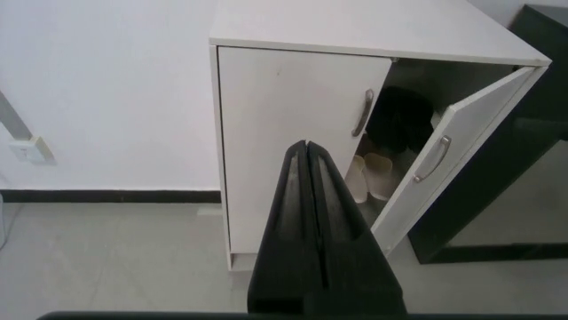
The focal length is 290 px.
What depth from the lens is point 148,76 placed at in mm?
665

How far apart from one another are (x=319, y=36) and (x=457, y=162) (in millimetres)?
392

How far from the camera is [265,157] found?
49.8cm

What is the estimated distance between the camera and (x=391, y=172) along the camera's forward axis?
77.7 cm

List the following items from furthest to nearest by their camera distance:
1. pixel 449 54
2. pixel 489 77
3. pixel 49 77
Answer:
pixel 49 77 > pixel 489 77 > pixel 449 54

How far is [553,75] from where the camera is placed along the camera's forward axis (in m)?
0.559

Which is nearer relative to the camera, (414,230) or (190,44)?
(190,44)

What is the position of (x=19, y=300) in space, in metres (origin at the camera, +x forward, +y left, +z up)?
(0.784, 0.706, -0.368)

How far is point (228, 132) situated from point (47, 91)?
1.752ft

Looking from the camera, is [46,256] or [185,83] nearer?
[185,83]

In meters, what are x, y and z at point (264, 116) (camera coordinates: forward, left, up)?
(0.433, 0.026, 0.068)

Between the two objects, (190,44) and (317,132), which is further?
(190,44)

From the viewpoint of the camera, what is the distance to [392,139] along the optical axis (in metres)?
0.549

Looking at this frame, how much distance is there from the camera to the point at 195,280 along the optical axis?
0.860 metres

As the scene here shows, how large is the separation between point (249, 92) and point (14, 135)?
729 mm

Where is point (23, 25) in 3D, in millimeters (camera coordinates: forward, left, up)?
(579, 512, 271)

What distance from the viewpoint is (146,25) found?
591mm

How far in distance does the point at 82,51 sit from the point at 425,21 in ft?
2.200

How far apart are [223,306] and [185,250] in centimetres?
21.0

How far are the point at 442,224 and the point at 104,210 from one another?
1.066 metres

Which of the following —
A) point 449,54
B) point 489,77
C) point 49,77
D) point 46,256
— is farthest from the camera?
point 46,256

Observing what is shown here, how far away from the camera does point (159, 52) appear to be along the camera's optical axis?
62.9 centimetres

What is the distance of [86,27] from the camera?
0.588m
